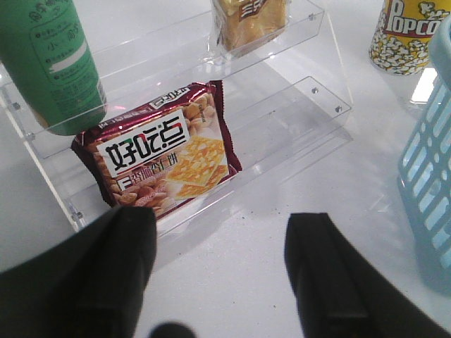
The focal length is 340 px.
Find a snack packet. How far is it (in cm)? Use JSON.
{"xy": [158, 155], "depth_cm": 31.9}
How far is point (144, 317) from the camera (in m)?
0.322
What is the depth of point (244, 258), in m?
0.355
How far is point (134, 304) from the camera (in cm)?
8.4
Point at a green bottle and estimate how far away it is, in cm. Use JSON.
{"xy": [46, 56], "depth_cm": 25.7}
